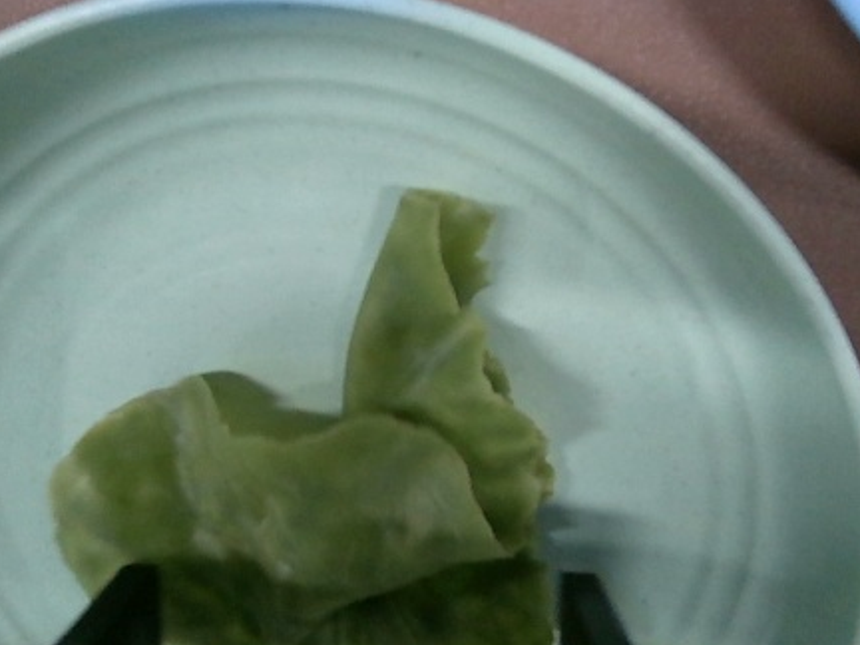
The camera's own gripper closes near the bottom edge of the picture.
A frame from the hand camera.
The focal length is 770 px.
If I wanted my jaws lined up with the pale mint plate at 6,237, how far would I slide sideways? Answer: Left: 5.8 centimeters.
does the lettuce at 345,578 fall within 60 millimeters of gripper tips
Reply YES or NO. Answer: YES.
